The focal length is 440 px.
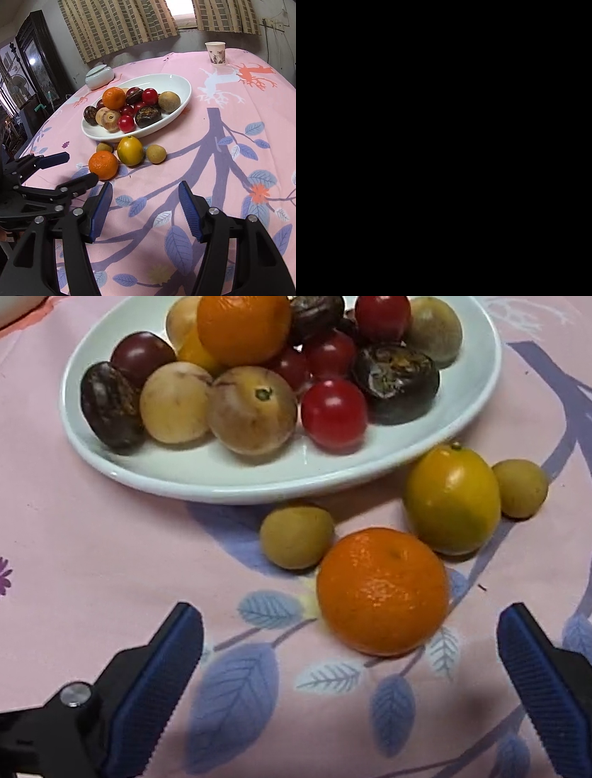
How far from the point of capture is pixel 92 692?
0.260 ft

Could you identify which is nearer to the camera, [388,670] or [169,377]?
[388,670]

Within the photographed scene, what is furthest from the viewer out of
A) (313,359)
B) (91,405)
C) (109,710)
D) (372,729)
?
(313,359)

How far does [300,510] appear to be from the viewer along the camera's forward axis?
0.16 m

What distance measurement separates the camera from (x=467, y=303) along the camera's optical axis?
0.23 metres

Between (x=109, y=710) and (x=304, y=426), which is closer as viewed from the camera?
(x=109, y=710)

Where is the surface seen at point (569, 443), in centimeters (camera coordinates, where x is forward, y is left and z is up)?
(19.5, -14.5, 4.7)

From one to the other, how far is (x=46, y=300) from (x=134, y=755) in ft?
1.67

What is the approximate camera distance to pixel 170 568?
0.596 feet

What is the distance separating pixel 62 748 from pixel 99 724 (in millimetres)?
12

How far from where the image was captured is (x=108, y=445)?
7.69 inches

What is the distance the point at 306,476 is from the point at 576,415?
163 mm

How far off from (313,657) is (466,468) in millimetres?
88

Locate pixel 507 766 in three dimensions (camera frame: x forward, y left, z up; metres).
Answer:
(0.120, -0.068, -0.080)

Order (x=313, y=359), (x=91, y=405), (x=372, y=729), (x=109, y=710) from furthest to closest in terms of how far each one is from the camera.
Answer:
(x=313, y=359) → (x=91, y=405) → (x=372, y=729) → (x=109, y=710)

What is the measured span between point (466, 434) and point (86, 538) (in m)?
0.20

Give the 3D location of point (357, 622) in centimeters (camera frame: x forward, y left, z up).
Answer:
(13.2, -1.8, -2.7)

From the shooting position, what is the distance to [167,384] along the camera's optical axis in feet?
0.62

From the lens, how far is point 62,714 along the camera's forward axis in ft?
0.23

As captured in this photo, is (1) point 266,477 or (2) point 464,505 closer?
(2) point 464,505

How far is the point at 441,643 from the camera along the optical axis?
0.494ft

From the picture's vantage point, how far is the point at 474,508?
146mm

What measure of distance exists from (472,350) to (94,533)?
0.737 ft
